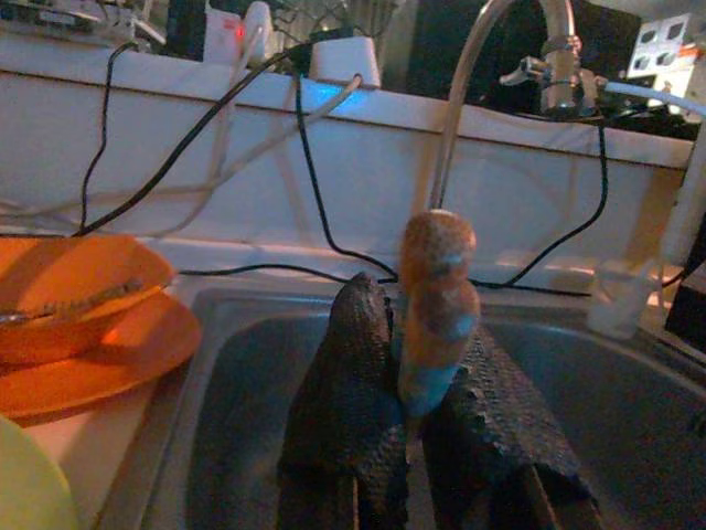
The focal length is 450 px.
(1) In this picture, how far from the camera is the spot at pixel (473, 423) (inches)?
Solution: Somewhere near 2.4 in.
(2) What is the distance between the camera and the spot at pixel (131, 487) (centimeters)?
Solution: Close to 23.3 cm.
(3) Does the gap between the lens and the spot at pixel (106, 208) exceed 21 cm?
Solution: Yes
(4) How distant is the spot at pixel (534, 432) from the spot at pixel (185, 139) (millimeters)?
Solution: Just about 429 mm.
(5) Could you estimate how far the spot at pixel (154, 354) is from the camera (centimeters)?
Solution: Roughly 34.5 cm.
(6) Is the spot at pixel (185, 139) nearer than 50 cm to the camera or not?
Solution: Yes
